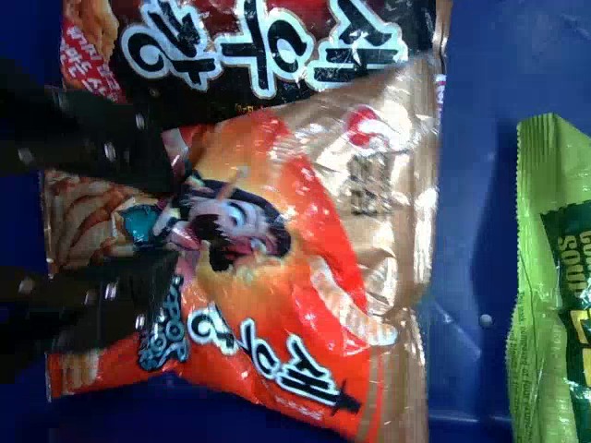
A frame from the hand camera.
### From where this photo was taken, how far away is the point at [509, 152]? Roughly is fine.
200 mm or so.

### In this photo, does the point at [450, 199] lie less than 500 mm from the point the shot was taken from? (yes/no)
yes

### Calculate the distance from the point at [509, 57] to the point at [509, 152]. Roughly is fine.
approx 52 mm

